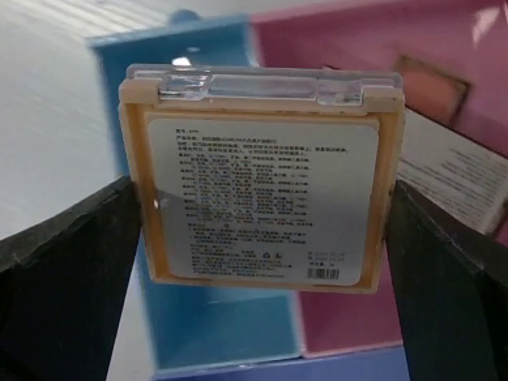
Input: If this scene were split into depth-ordered layers for compositing, would the layer for the orange palette @ 264,184 sit below the layer for the brown palette @ 465,167?
Output: no
Input: To shrink the gap between the orange palette @ 264,184 and the brown palette @ 465,167, which way in the picture should the orange palette @ 264,184 be slid, left or right?
Output: right
Input: If air were blown at the brown palette @ 465,167 from the outside inward toward the photo's middle, which way would the brown palette @ 465,167 be pushed, right or left?
Output: left
Input: Is it false that the orange palette @ 264,184 is closer to the camera than the brown palette @ 465,167?
Output: no
